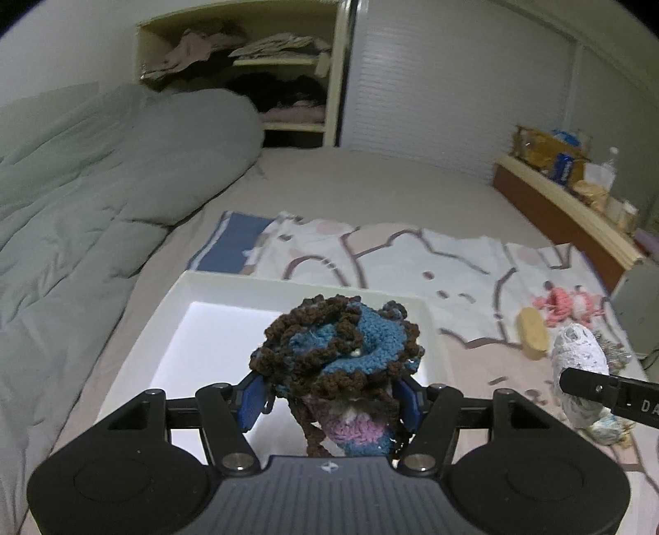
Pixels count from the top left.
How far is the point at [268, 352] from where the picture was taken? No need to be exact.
The point at [268, 352] sits about 127 mm away.

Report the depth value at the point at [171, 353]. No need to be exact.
Its depth is about 322 mm.

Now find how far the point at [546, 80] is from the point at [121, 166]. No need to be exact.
Around 1457 mm, point to point.

